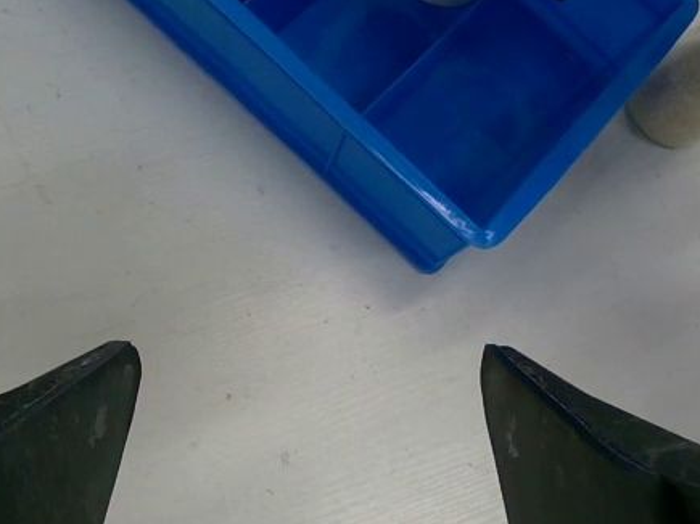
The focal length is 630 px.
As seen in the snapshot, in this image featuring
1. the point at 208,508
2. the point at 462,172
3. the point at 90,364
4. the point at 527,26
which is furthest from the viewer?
the point at 527,26

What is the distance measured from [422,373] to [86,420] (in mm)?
261

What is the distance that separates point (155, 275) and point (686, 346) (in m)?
0.324

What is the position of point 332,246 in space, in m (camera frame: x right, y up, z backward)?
(-0.010, 0.009, -0.368)

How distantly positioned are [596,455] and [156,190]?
0.314m

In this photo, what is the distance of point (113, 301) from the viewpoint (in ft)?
1.109

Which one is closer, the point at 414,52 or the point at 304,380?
the point at 304,380

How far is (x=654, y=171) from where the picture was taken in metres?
0.420

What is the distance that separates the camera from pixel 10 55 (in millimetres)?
358

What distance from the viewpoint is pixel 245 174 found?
36.8 centimetres

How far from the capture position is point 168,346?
33.8cm

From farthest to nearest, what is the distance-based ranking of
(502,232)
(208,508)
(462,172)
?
1. (462,172)
2. (208,508)
3. (502,232)

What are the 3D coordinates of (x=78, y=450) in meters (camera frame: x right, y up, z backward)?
(-0.051, -0.036, -0.115)

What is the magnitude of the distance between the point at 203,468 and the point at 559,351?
216mm

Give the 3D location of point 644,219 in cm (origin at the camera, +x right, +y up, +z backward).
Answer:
(18.8, 2.7, -41.0)

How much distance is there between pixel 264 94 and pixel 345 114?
69mm

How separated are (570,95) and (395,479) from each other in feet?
0.868

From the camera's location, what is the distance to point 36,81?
1.174 feet

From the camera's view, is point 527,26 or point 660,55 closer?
point 660,55

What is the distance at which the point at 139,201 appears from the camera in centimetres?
35.3

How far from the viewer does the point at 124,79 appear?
0.368 metres

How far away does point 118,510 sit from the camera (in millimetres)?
314

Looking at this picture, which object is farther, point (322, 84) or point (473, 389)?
point (473, 389)
